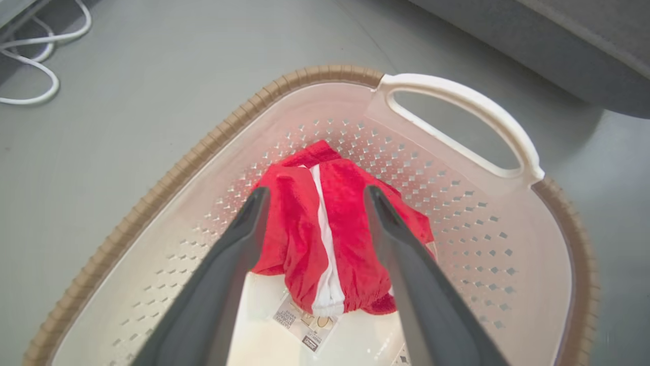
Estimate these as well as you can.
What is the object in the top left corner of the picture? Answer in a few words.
A white cable

Compute the depth of the basket at pixel column 325, row 71 in camera coordinates.
165 millimetres

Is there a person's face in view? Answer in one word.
No

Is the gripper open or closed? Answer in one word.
Open

Please report the distance between the lens and the spot at pixel column 191, row 133.
323 millimetres

closest to cam between the spot at pixel column 134, row 217 and the spot at pixel column 484, row 138?
The spot at pixel column 134, row 217

